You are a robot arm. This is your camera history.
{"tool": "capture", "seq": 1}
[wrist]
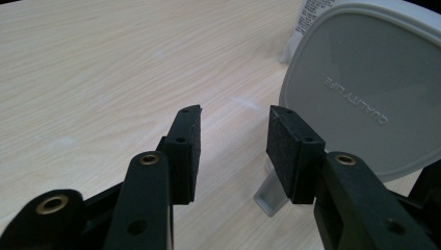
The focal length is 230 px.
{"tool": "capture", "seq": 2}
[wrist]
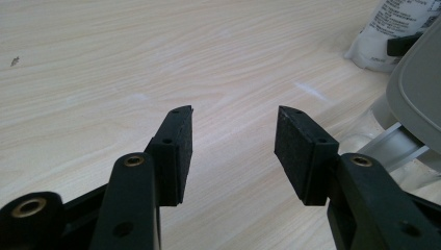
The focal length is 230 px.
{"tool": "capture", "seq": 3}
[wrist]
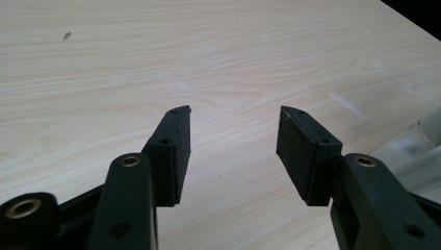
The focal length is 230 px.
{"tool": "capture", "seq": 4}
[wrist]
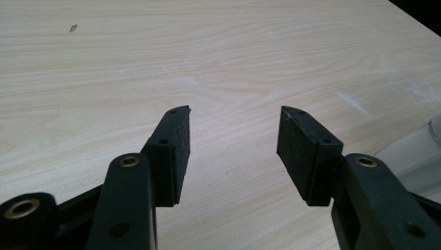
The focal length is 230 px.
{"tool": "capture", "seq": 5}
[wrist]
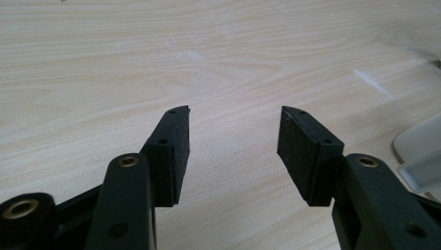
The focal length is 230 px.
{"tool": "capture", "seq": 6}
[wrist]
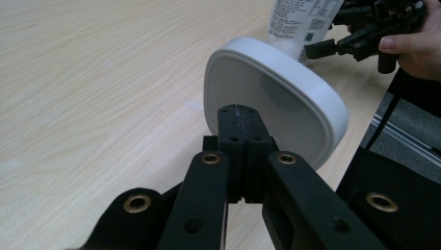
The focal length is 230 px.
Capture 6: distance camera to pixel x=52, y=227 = 202 mm
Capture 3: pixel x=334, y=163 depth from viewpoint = 79 mm
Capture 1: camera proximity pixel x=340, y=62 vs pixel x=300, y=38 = pixel x=340, y=62
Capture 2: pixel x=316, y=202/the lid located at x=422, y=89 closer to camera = pixel x=316, y=202
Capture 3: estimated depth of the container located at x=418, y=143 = 182 mm
